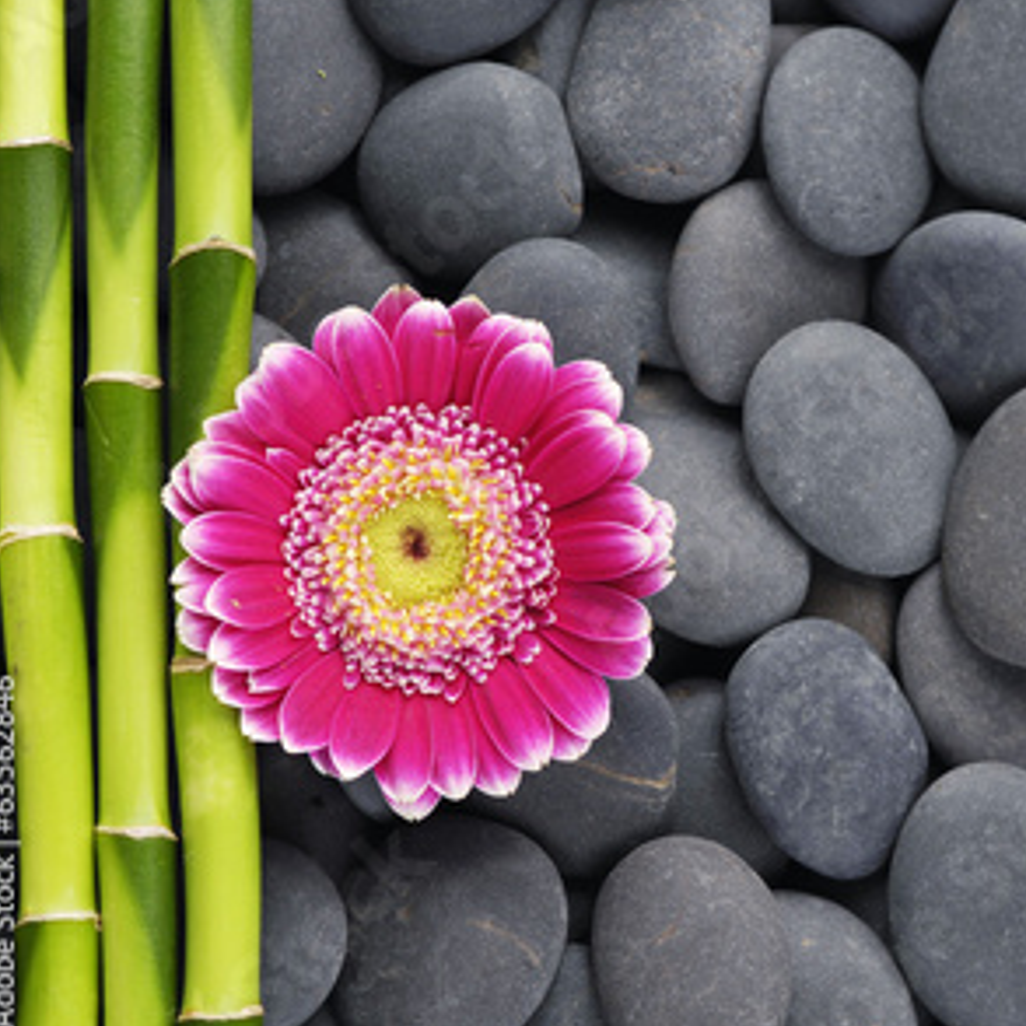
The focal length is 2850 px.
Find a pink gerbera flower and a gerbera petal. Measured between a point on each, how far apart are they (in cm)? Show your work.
Pink gerbera flower: pixel (418, 548), depth: about 47.8 cm
Gerbera petal: pixel (425, 355), depth: about 47.4 cm
Gap across the image: about 3.2 cm
Depth gap = 47.8 - 47.4 = 0.4 cm
Straight-line distance = sqrt(gap across the image^2 + depth gap^2) = sqrt(3.2^2 + 0.4^2) = 3.2 cm
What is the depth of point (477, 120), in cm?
50.5
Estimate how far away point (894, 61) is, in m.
0.529
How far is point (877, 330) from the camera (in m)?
0.534
